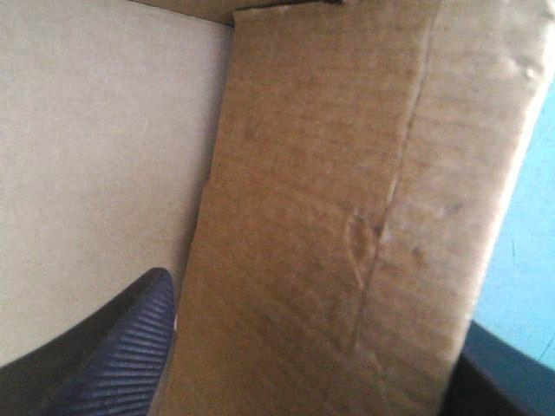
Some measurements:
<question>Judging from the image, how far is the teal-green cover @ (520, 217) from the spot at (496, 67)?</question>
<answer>Around 148 mm</answer>
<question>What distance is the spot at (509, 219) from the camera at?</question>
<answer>Around 199 mm</answer>
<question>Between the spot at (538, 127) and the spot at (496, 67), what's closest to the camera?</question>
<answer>The spot at (496, 67)</answer>
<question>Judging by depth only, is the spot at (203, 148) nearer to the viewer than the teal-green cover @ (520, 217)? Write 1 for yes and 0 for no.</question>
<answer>1</answer>
